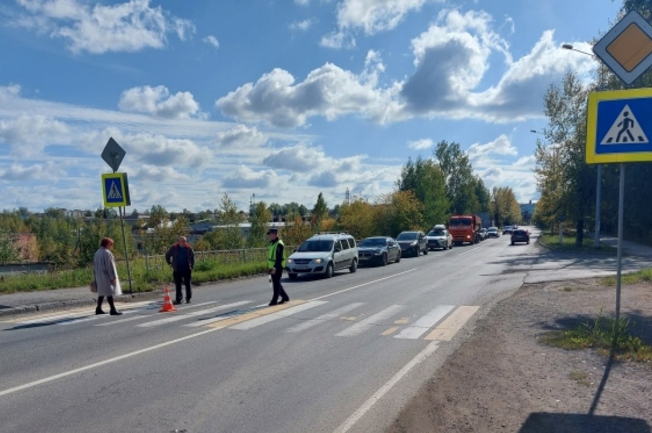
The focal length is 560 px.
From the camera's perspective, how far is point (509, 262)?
2796 cm

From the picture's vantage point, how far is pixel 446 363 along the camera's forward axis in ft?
24.3

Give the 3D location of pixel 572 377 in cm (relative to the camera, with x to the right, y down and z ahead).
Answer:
(281, 184, 636)

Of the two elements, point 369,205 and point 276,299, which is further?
point 369,205

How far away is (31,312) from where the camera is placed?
12.7 meters

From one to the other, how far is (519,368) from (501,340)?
182 centimetres

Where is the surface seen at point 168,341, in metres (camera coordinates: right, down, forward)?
(-2.59, 2.05, 9.11)

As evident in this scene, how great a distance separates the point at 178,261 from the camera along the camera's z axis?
573 inches

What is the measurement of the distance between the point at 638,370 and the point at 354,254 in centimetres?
1888

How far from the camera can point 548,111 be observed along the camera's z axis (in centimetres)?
4351

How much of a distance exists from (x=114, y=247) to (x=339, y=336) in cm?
2679

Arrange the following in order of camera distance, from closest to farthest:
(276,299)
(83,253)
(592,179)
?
(276,299)
(83,253)
(592,179)

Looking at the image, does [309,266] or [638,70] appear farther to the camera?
[309,266]

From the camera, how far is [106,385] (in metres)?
6.47

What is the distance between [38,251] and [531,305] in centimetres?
4502

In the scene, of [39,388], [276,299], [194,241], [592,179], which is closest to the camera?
[39,388]

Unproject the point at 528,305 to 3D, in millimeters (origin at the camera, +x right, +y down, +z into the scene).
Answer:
(4394, 1939, 12127)

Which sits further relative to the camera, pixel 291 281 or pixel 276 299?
pixel 291 281

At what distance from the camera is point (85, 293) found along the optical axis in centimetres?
1524

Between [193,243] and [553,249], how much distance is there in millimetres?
27339

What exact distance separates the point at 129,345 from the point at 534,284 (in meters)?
12.5

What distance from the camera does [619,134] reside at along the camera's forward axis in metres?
7.27

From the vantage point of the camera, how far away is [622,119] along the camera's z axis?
23.8ft
